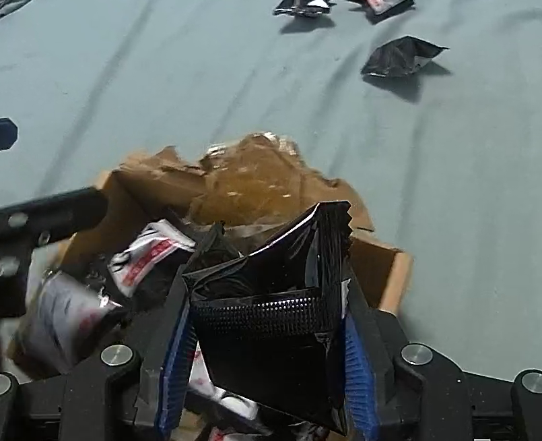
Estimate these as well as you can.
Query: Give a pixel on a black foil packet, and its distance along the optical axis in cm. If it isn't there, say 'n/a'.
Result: 273,342, 10.9 cm
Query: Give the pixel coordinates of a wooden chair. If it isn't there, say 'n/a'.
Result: n/a
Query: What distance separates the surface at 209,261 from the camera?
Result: 12.5 cm
